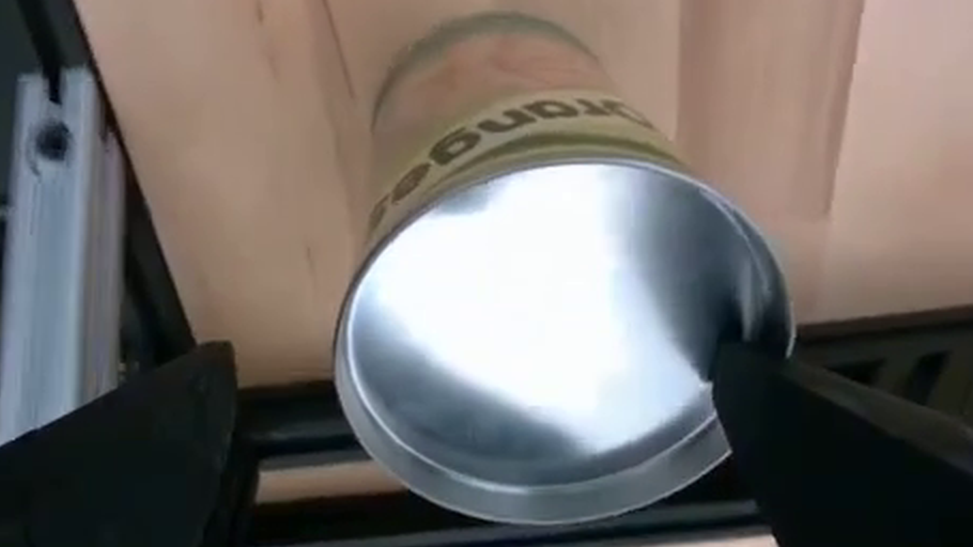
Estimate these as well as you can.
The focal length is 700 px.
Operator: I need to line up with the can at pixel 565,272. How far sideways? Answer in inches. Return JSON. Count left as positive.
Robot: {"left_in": -0.5}
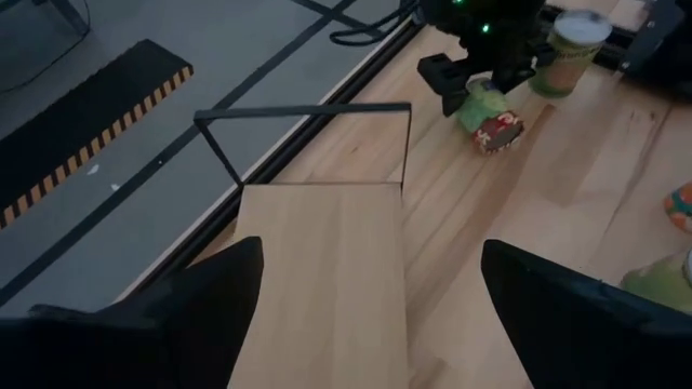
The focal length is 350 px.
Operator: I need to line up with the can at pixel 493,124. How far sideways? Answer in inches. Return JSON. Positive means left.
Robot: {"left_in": -6.9}
